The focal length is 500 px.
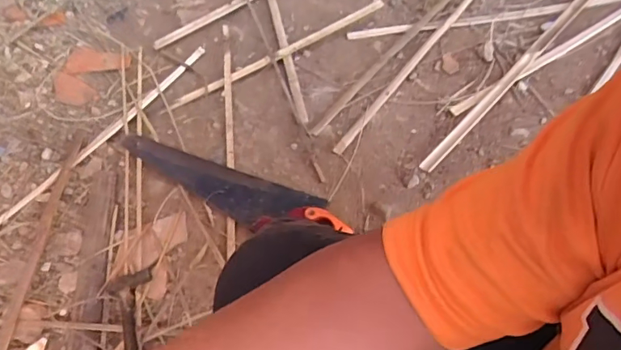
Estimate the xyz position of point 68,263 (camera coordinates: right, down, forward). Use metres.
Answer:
(-0.443, 0.162, 0.918)

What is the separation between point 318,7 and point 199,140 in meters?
0.439

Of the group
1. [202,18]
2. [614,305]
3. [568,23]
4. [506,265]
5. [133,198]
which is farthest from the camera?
[202,18]

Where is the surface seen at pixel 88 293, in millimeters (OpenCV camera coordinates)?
(-389, 208, 879)

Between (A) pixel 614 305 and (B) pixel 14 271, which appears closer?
(A) pixel 614 305

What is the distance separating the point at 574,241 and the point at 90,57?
1.172 m

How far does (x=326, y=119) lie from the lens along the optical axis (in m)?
1.027

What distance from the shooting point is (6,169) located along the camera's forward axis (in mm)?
1039

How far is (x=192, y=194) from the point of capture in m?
0.970

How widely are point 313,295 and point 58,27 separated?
1185 millimetres

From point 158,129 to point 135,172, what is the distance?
111mm

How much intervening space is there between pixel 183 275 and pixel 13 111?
595 millimetres

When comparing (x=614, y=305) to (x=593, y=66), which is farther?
(x=593, y=66)

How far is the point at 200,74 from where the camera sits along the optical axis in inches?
44.33

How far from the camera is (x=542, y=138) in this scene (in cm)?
32.1

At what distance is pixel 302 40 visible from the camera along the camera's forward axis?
112.1 centimetres

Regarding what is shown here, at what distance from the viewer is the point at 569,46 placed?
106.4 cm

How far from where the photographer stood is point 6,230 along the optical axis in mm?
956

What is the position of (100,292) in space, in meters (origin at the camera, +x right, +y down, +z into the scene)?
(-0.367, 0.204, 0.877)

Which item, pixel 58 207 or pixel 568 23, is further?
pixel 568 23

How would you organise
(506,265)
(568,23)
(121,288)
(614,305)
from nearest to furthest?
1. (614,305)
2. (506,265)
3. (121,288)
4. (568,23)

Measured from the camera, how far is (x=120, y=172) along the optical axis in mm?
1019

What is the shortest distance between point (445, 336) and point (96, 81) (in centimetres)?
105.1
